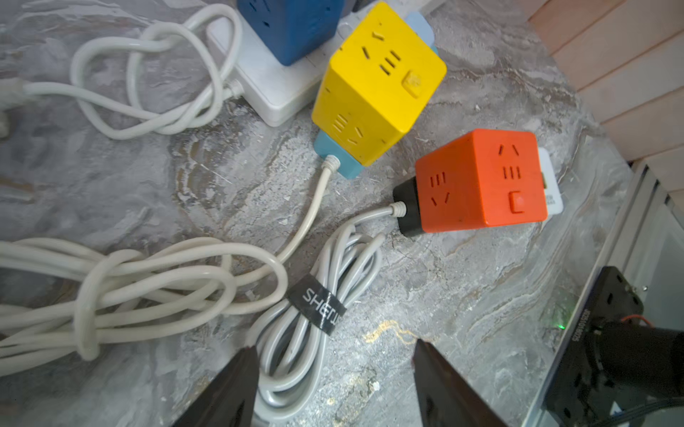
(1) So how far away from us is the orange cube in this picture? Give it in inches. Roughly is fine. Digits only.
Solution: 6
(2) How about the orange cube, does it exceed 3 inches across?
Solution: No
